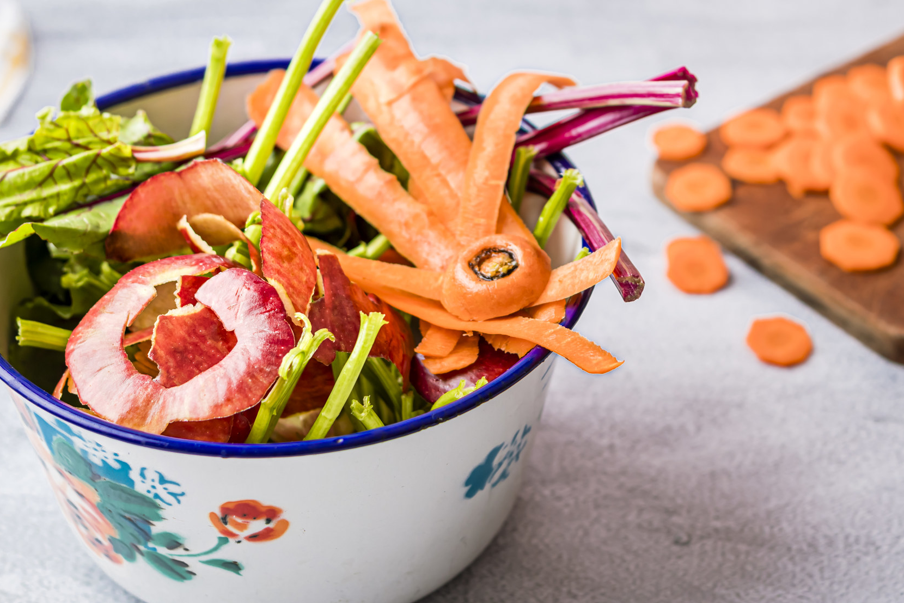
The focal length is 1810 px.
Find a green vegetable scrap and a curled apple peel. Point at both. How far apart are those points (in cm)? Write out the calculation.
Green vegetable scrap: at (25, 192), depth ≈ 50.1 cm
Curled apple peel: at (203, 384), depth ≈ 44.9 cm
Gap across the image ≈ 7.6 cm
Depth gap = 50.1 − 44.9 = 5.2 cm
Distance = √(gap across the image² + depth gap²) = √(7.6² + 5.2²) = 9.2 cm
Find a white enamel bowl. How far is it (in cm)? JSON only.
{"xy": [268, 493], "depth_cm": 45.8}
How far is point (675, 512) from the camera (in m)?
0.57
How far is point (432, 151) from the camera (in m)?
0.52
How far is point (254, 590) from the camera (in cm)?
49.1
